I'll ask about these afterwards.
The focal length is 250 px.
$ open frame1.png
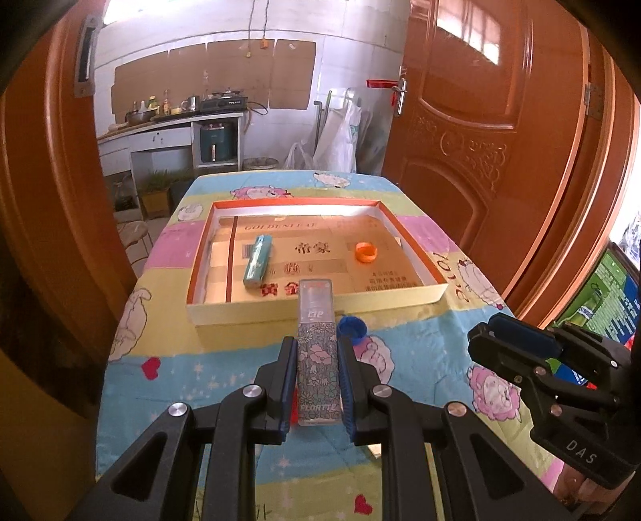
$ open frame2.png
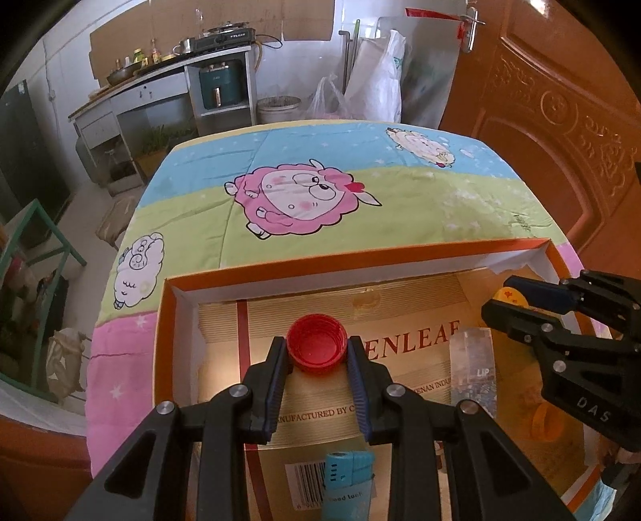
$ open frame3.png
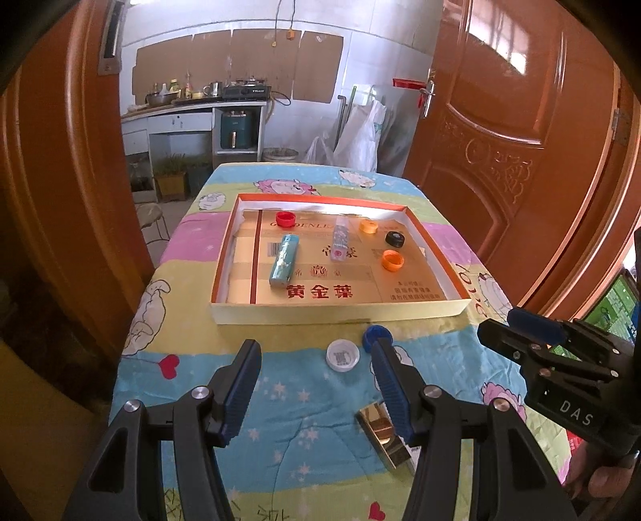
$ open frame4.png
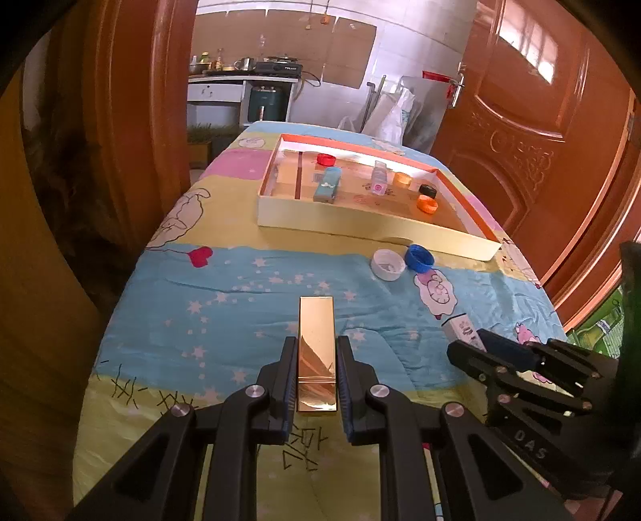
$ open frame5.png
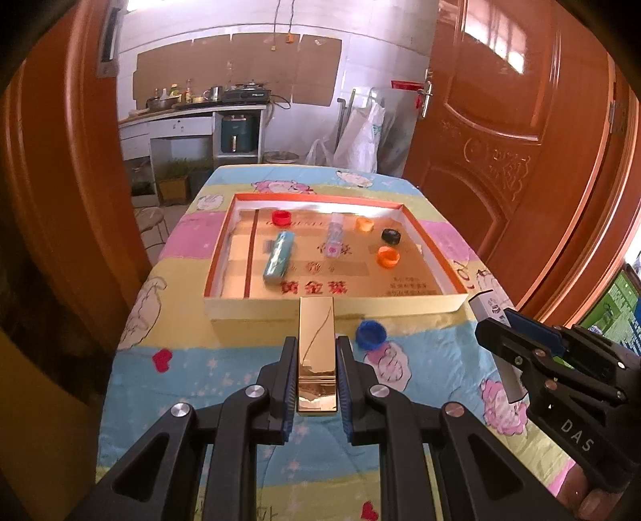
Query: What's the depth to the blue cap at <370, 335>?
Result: About 23.6 centimetres.
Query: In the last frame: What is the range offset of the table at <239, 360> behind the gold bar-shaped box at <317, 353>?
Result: It's 9.4 centimetres farther away.
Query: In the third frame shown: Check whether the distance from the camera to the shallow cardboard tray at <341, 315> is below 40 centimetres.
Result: yes
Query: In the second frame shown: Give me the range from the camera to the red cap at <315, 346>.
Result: That's 12.4 centimetres.
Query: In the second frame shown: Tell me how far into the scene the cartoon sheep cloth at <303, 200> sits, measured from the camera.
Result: Looks like 20.0 centimetres.
